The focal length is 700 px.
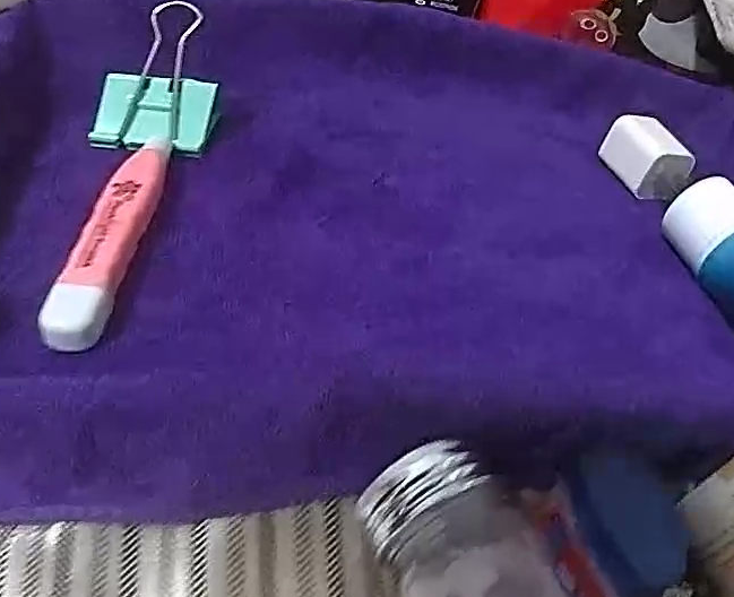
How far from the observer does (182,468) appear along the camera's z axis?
140 mm

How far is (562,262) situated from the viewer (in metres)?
0.237

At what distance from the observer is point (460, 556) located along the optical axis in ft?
0.423

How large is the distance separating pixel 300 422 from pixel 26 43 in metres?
0.205

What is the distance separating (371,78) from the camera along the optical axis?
0.955 ft

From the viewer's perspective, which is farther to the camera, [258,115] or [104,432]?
[258,115]

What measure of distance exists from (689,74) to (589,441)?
0.308m

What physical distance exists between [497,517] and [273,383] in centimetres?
5.3

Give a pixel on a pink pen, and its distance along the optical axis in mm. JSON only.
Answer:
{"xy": [108, 249], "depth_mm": 186}

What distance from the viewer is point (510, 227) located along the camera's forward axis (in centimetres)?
24.4

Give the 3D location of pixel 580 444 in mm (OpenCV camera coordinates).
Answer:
(50, 33, 154)

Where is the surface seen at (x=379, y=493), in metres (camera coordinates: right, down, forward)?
(0.002, 0.041, 0.142)

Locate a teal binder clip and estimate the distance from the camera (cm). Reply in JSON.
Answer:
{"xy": [155, 107], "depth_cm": 23.4}

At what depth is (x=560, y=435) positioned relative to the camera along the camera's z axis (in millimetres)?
152

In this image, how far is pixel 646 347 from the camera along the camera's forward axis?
21.6cm

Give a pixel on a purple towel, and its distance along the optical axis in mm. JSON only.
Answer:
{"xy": [294, 260], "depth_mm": 211}

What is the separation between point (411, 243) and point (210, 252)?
64 mm

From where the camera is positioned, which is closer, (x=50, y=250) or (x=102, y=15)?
(x=50, y=250)

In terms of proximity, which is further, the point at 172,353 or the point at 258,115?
the point at 258,115

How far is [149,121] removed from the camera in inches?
9.20

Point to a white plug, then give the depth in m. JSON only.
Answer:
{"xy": [641, 153], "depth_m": 0.272}
